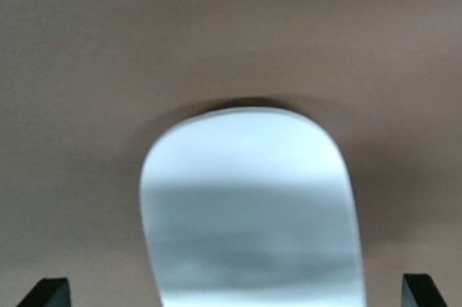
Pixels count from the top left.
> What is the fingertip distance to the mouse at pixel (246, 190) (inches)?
1.3 inches.
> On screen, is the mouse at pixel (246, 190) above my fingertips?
Yes.
